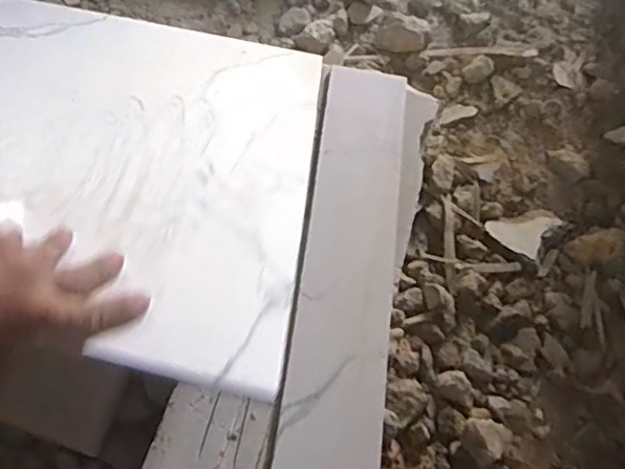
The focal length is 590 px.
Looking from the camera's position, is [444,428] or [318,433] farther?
[444,428]

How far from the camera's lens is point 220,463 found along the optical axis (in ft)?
1.97

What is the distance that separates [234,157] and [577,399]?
1.827 feet

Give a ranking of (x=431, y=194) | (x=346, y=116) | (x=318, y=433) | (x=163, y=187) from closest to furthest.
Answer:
(x=163, y=187) → (x=318, y=433) → (x=346, y=116) → (x=431, y=194)

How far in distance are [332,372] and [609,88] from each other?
2.384ft

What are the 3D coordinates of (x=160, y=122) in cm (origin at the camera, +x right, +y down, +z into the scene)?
(-16.5, -12.1, 60.7)

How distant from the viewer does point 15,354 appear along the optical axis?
56.0 cm

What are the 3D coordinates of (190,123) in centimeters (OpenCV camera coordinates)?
(-13.5, -12.2, 61.9)

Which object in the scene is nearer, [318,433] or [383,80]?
[318,433]

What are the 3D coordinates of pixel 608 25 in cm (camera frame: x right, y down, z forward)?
(51.0, -37.3, 112.3)

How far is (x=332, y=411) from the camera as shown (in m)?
0.63

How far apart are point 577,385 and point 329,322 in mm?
367

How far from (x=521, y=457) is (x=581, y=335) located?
0.19 meters

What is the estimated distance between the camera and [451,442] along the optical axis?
76.9cm

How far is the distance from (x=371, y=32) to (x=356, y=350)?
0.60 m

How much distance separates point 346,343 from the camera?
2.196 feet

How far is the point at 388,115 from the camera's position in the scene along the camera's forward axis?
0.81 m

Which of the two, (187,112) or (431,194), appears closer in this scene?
(187,112)

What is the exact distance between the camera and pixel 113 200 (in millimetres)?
482

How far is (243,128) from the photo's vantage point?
0.63 m

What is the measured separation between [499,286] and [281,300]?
0.51 metres

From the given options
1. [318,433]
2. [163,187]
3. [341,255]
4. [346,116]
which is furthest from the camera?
[346,116]

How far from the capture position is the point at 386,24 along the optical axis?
1.02 meters
